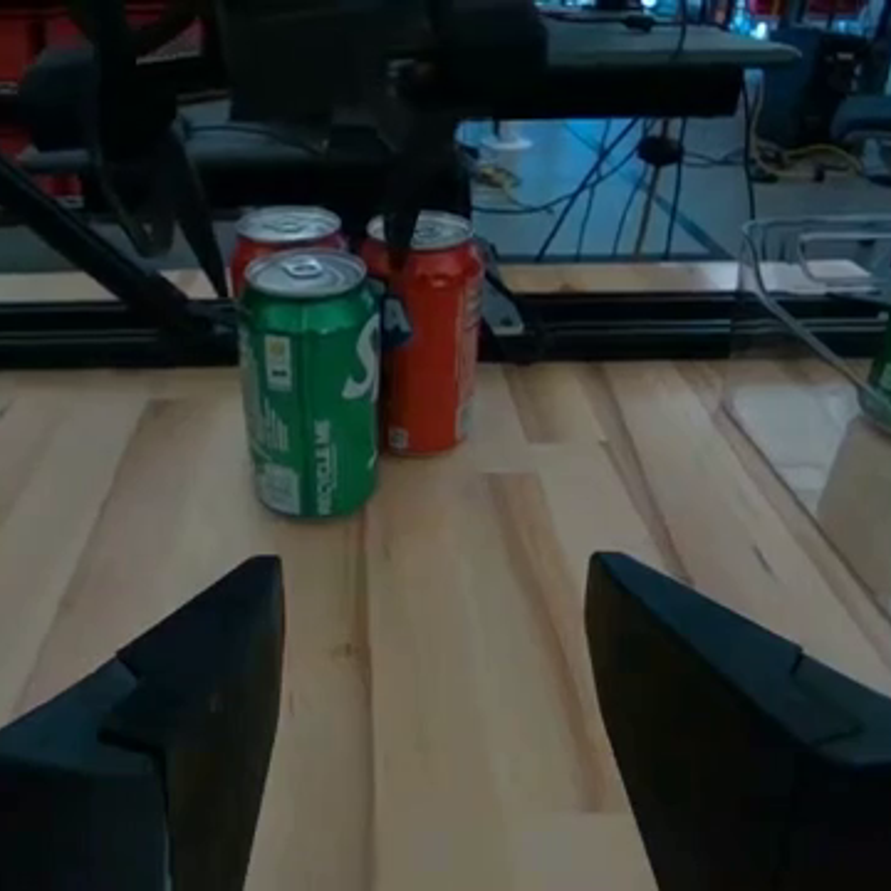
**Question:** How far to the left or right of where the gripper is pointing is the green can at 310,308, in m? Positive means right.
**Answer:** -0.024

